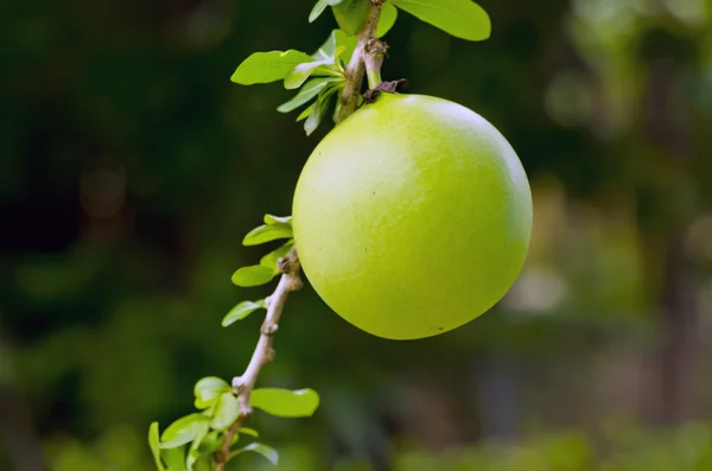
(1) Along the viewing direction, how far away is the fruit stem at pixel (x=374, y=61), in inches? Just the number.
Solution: 25.4
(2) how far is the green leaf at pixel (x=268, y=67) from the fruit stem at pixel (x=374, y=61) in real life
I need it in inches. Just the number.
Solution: 2.3
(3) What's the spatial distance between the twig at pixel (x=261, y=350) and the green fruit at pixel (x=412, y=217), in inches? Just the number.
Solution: 4.9
